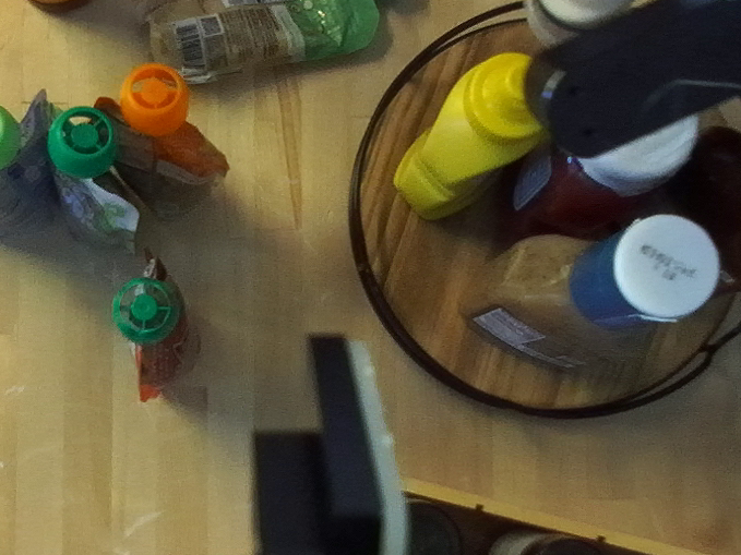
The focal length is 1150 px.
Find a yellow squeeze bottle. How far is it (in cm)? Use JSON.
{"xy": [480, 134], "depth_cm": 53.8}
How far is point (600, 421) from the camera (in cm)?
68.0
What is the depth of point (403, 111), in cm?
67.2
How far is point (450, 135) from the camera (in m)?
0.555
